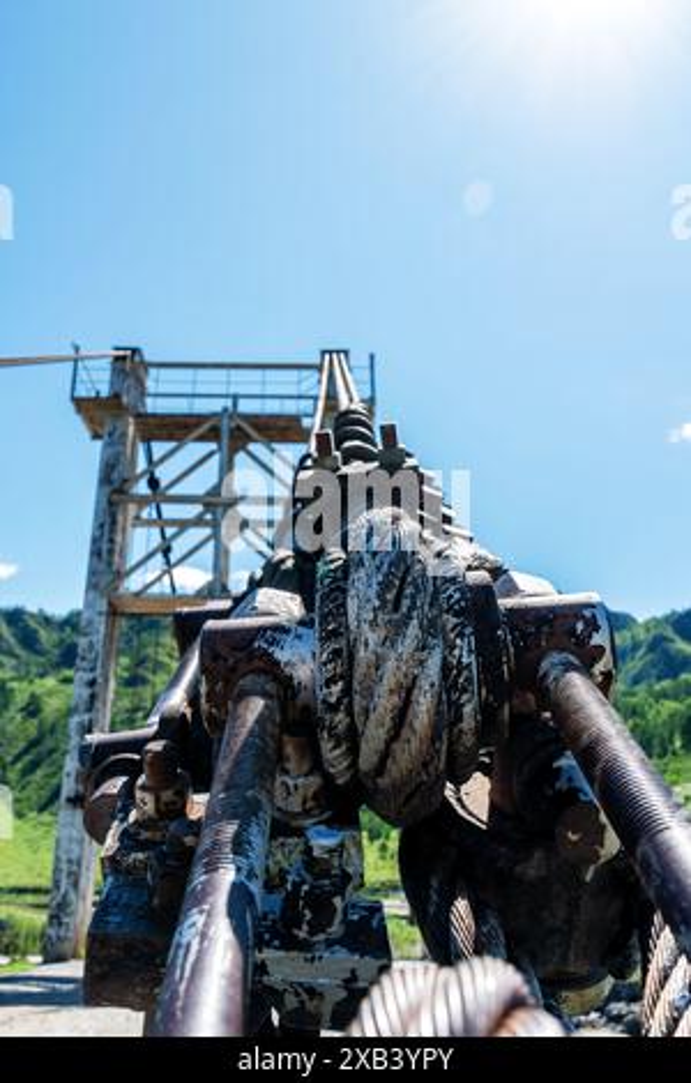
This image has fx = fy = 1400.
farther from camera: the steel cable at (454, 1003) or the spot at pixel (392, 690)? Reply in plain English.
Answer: Between the spot at pixel (392, 690) and the steel cable at (454, 1003), the one that lies farther from the camera is the spot at pixel (392, 690).
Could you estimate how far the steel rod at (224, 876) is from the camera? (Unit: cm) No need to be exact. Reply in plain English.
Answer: The range from the camera to the steel rod at (224, 876) is 83 cm.
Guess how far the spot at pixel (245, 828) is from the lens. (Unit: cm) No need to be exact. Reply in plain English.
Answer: The camera is separated from the spot at pixel (245, 828) by 85 cm.
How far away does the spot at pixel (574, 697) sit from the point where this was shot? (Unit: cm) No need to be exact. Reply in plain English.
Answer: The spot at pixel (574, 697) has a depth from the camera of 90 cm.
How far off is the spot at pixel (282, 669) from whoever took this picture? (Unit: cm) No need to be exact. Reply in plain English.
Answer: Along the camera's viewing axis, the spot at pixel (282, 669) is 91 cm out.
